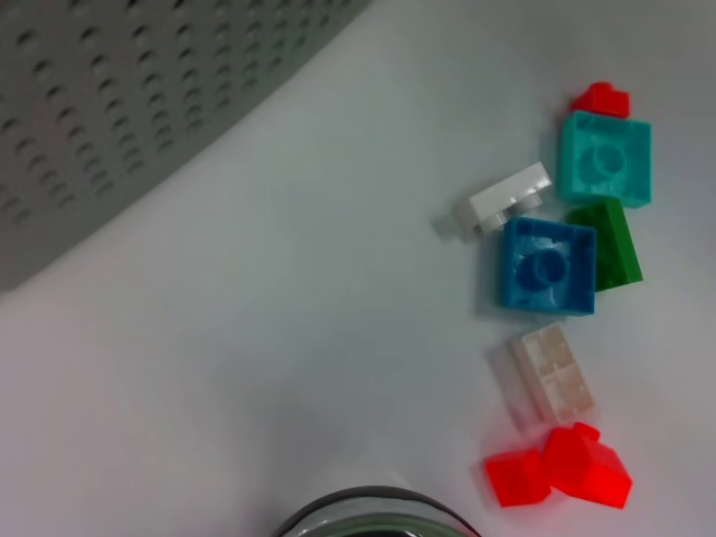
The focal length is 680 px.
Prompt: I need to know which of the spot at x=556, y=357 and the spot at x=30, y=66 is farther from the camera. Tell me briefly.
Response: The spot at x=556, y=357, by depth.

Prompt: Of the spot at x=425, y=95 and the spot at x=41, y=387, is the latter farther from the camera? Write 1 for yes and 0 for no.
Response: 0

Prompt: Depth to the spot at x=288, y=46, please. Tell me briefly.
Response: Approximately 19.8 centimetres.

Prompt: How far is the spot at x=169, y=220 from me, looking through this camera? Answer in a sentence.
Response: It's 22.5 centimetres away.

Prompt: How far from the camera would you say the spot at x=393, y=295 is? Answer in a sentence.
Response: It's roughly 23.7 centimetres from the lens.

